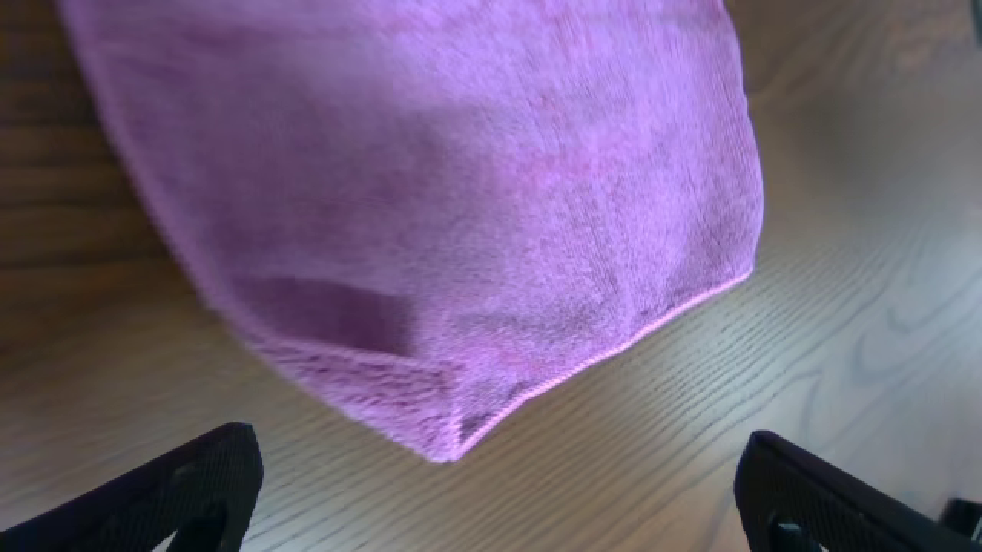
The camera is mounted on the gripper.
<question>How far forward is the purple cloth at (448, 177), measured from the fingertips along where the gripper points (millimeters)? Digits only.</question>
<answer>110</answer>
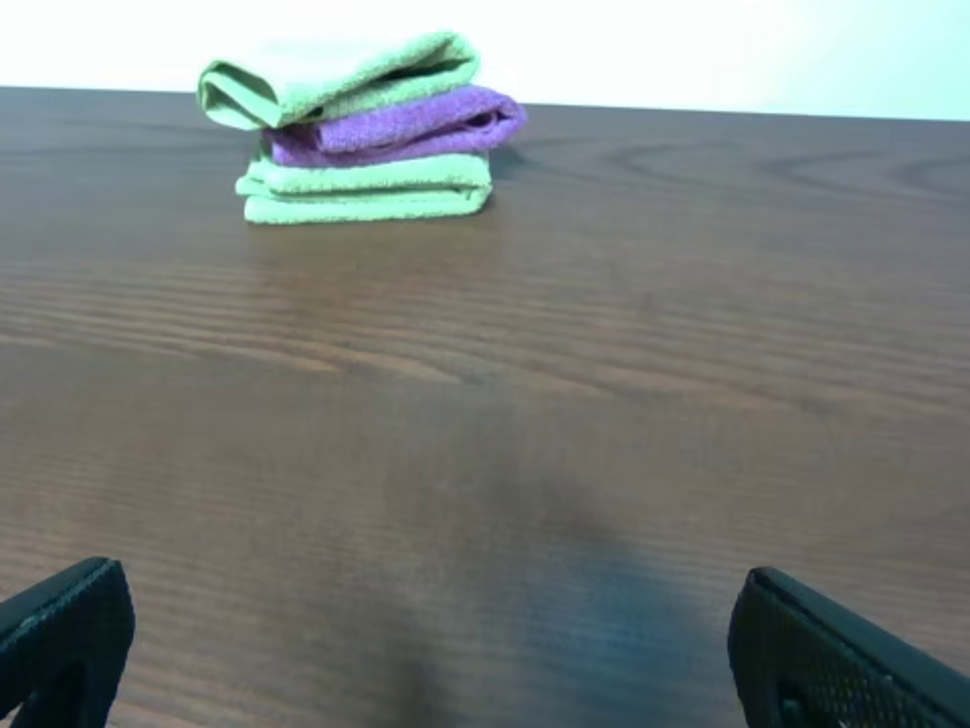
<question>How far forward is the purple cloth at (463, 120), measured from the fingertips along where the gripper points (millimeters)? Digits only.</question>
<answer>368</answer>
